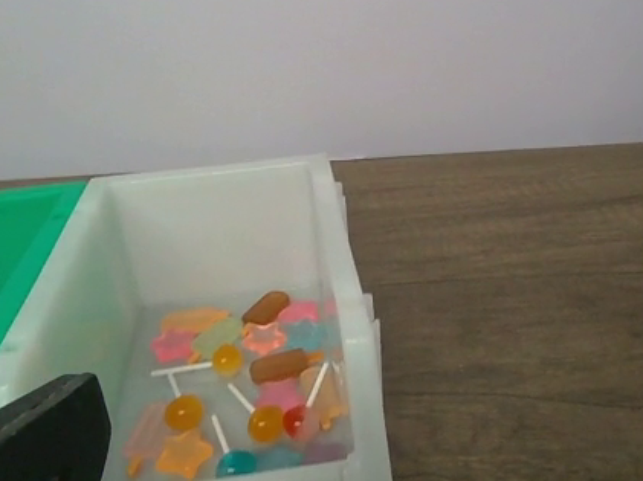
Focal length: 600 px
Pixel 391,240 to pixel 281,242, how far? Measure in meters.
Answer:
0.088 meters
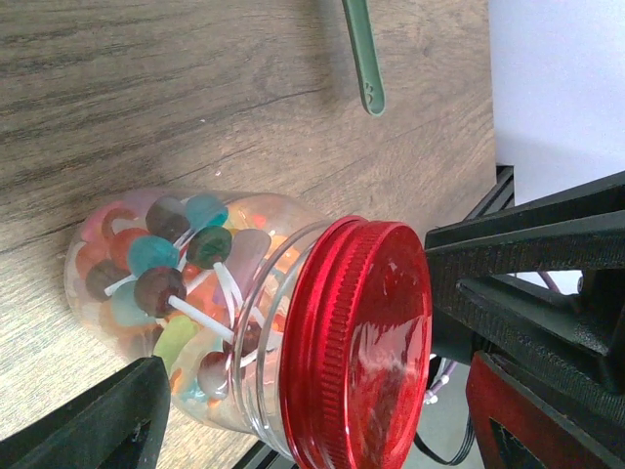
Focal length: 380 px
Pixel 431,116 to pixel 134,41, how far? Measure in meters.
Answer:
0.283 meters
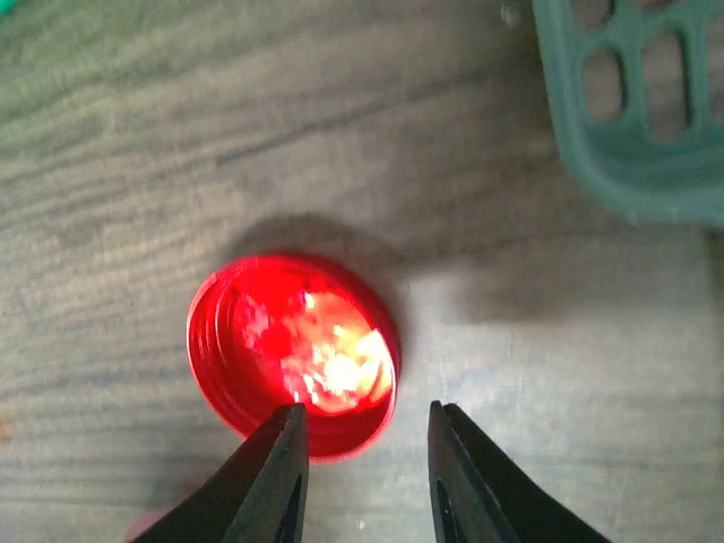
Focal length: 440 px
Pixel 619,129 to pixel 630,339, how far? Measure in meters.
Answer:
0.050 meters
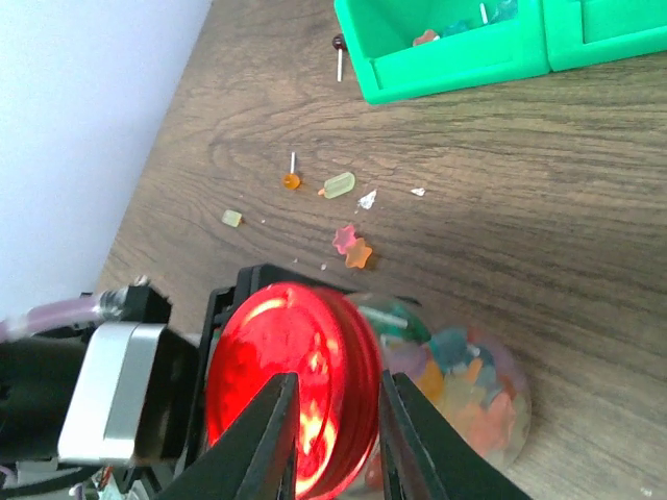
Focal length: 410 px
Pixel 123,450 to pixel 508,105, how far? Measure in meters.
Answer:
0.252 meters
